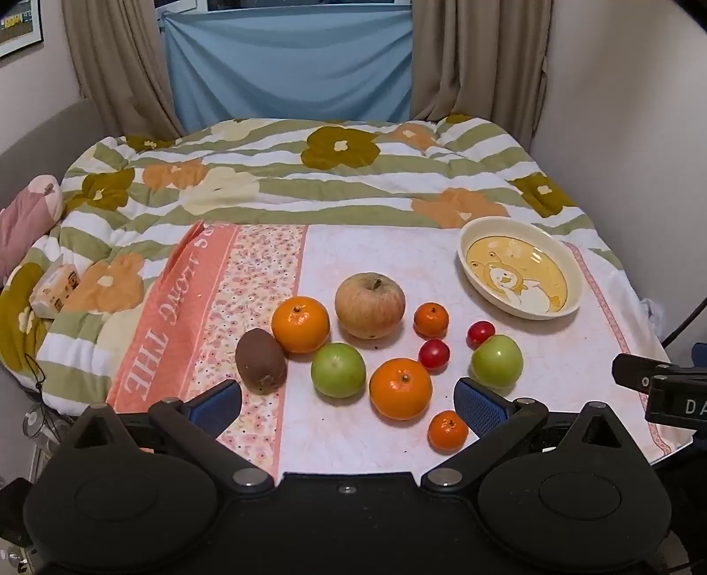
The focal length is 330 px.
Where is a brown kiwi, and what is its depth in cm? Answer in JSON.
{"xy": [261, 364], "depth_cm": 30.2}
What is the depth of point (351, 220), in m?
0.79
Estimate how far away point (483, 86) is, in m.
1.06
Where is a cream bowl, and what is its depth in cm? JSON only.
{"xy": [480, 228], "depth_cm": 45.4}
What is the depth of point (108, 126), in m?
1.10
